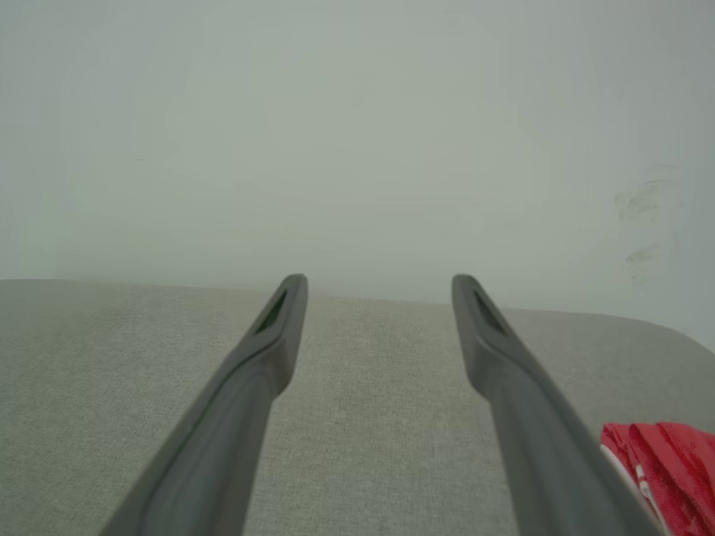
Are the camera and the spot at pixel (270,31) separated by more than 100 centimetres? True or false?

false

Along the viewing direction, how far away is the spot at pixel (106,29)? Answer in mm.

That's 587 millimetres.

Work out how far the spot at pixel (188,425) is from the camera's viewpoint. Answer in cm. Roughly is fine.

About 6 centimetres from the camera.

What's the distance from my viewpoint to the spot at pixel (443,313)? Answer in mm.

It's roughly 456 millimetres from the lens.

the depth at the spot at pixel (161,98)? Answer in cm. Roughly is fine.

Maybe 61 centimetres.

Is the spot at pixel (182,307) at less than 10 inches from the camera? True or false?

false

